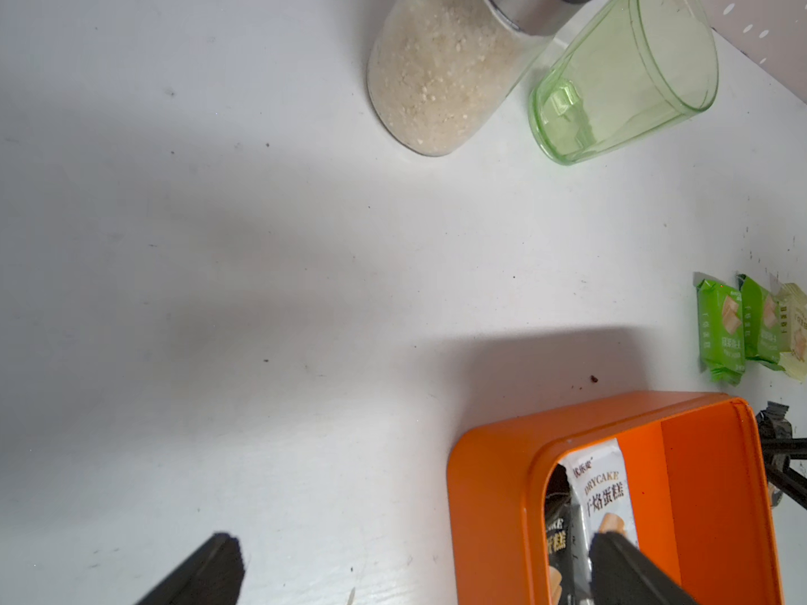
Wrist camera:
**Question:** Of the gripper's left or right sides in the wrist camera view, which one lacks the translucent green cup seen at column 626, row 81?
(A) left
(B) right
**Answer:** A

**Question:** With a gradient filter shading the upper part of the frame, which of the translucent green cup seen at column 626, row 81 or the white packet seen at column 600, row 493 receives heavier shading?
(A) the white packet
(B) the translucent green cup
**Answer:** B

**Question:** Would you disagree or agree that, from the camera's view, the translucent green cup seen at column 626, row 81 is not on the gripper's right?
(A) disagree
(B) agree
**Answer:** A

